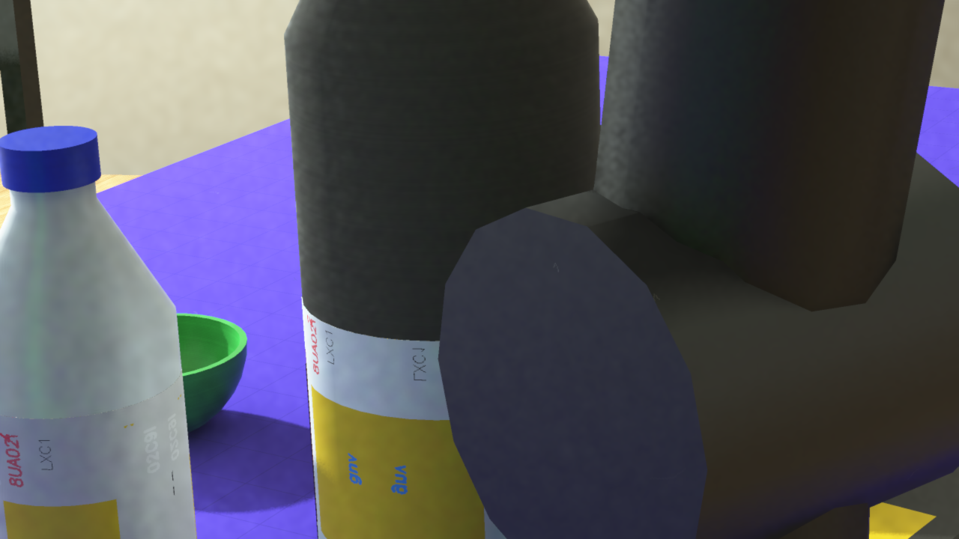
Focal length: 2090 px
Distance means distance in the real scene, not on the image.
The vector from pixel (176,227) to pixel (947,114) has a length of 52.4 centimeters.
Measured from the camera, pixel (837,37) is 44.5 centimeters away.
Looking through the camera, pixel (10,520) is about 64.5 centimeters away.
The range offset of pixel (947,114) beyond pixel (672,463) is 92.7 centimeters.
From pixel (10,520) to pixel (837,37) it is 32.4 centimeters.
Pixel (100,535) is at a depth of 64.3 centimeters.
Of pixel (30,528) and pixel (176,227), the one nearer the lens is pixel (30,528).
